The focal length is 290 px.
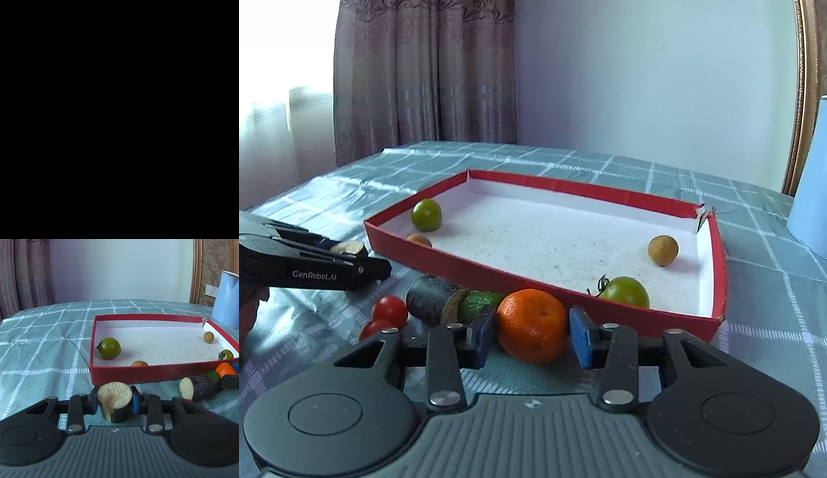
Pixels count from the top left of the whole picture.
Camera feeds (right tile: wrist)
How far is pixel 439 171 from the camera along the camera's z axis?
0.530 m

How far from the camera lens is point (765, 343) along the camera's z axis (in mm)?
162

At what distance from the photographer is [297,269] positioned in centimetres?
13.3

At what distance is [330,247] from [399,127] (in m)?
0.926

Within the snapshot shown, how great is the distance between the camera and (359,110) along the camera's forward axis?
0.867 metres

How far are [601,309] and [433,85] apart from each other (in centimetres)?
116.0

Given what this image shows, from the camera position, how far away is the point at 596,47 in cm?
101.1

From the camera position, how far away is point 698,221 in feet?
0.987

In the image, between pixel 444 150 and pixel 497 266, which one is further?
pixel 444 150

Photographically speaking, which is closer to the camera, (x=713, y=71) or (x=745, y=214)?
(x=745, y=214)

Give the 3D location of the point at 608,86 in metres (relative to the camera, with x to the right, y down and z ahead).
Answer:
(0.307, -0.626, 1.064)

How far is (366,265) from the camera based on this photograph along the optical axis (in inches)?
8.04

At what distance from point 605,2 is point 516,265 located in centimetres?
121.9

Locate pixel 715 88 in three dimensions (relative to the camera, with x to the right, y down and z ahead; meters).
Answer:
(0.647, -0.533, 0.796)

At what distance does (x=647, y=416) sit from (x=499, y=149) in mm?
679

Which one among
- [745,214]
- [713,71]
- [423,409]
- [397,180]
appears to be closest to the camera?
[423,409]

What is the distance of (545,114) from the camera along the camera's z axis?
1.309 meters
